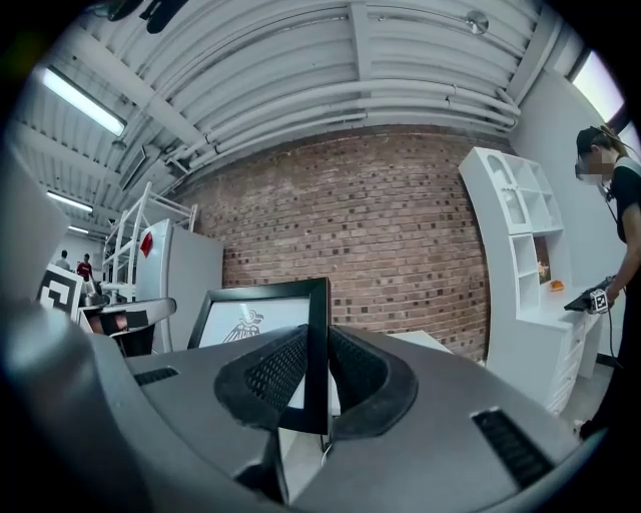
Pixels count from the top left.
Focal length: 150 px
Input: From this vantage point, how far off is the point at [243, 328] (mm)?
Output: 125
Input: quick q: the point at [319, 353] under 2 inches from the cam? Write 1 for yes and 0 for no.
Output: 0
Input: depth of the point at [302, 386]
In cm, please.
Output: 9.2
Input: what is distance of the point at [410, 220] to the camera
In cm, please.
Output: 96.0
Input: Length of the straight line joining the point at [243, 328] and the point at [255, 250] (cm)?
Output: 115.4
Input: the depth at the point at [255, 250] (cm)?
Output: 118.1
